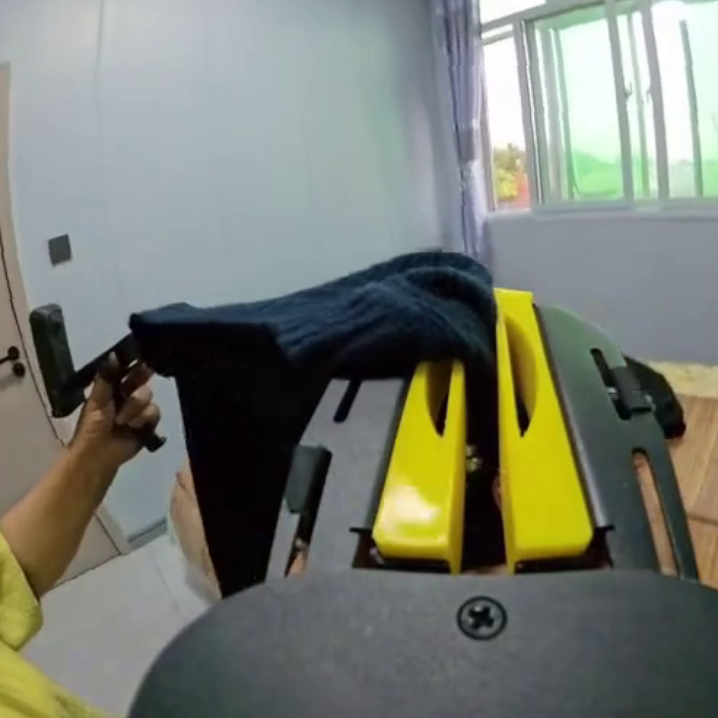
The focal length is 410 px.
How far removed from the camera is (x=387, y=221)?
272.1cm

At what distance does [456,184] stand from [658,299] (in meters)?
1.715

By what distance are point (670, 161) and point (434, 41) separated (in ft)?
6.768

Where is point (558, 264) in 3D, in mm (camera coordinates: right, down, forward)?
(1352, -642, 2489)

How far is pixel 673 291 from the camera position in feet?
6.290

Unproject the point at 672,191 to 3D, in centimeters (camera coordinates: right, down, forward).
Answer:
(185.5, -100.7, 179.6)

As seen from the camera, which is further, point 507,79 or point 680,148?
point 507,79

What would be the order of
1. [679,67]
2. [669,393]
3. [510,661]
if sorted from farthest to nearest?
[679,67] > [669,393] > [510,661]

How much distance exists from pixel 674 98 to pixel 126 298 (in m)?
3.229

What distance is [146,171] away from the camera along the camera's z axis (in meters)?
1.778

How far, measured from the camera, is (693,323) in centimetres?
187.6

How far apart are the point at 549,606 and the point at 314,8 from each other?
295.4 centimetres

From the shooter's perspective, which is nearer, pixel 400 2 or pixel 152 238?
pixel 152 238

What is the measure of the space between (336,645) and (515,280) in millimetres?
2928

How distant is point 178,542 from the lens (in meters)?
1.372

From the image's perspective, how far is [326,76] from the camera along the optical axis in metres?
2.188

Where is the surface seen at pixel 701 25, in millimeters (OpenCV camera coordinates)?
(1852, -1966, 1226)

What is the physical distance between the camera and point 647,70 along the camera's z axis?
1599 mm

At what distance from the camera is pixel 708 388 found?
47.89 inches

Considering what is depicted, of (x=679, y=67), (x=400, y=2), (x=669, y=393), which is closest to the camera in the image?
(x=669, y=393)

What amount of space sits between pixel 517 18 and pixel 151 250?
2.805 meters

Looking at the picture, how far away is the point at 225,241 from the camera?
2109 millimetres

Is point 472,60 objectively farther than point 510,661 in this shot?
Yes
